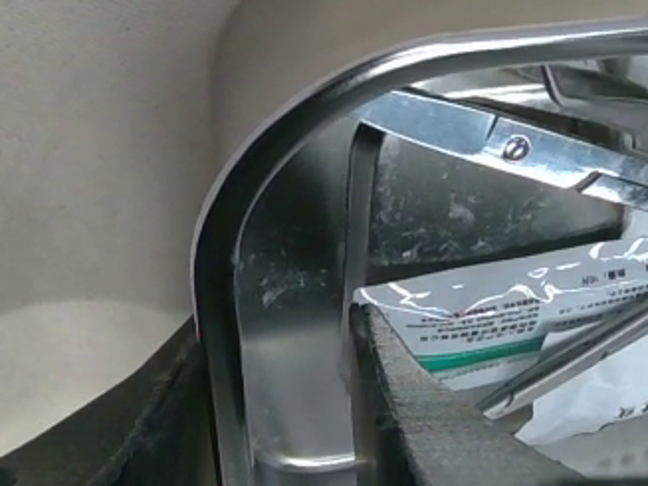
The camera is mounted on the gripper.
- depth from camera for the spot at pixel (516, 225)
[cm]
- The camera is 14.4 cm from the spot at pixel (516, 225).
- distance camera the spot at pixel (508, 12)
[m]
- It's 0.097 m away.
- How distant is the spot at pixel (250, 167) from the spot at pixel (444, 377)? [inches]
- About 3.5 in apart.
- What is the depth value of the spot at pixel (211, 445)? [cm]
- It's about 11.7 cm away.
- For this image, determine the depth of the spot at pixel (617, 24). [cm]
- Maybe 9.6 cm.
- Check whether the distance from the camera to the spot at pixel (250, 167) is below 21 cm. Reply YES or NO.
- YES
